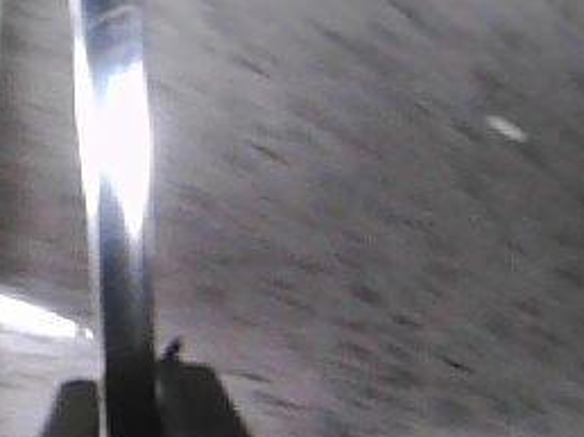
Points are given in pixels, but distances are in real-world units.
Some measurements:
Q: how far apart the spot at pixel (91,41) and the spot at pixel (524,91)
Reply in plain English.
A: They're about 8.8 centimetres apart.
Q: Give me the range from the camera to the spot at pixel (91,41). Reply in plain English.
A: The depth is 11.3 centimetres.
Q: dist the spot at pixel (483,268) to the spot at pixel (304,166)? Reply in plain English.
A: It comes to 3.3 centimetres.
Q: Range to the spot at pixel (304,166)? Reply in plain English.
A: Its depth is about 18.0 centimetres.
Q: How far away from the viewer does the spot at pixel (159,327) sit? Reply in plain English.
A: It's roughly 18.2 centimetres from the lens.
